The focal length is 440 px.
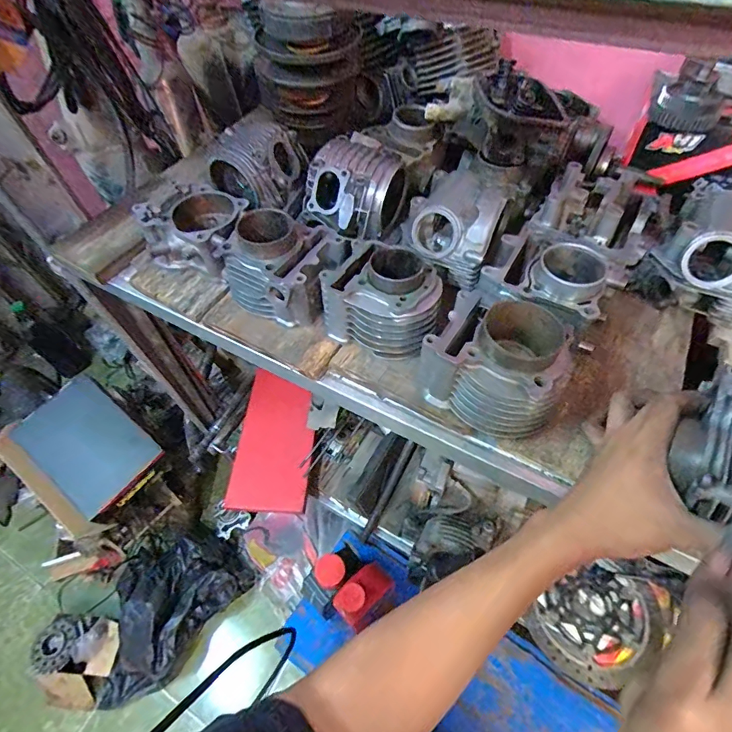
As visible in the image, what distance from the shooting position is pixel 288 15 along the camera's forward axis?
0.520 m

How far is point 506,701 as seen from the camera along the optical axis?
781 mm

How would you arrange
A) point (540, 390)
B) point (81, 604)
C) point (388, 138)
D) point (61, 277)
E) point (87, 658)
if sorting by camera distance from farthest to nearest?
point (61, 277)
point (81, 604)
point (87, 658)
point (388, 138)
point (540, 390)

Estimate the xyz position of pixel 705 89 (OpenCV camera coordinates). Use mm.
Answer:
(393, -321, 509)

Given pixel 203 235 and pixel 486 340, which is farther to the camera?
pixel 203 235

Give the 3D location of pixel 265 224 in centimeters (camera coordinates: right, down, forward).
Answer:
(-11.4, -16.1, 49.7)

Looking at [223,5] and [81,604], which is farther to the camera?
[81,604]

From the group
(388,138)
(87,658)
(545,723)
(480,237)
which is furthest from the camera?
(87,658)

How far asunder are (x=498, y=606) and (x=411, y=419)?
0.606 feet

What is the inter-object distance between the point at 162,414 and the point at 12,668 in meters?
0.784

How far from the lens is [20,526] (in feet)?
4.741

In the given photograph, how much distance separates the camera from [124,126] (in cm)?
62.5

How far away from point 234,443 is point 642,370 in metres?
0.865

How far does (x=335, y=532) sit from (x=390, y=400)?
79.1 cm

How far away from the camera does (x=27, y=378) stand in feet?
5.842

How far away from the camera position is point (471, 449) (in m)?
0.443

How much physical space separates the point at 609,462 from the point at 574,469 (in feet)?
0.205

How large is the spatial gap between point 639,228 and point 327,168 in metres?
0.380

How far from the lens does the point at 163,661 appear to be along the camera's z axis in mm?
1161

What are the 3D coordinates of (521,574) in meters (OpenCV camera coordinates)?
(0.126, 0.169, 0.357)

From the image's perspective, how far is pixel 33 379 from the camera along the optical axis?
1800 millimetres

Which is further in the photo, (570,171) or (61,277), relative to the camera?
(61,277)

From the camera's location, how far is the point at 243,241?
468 mm
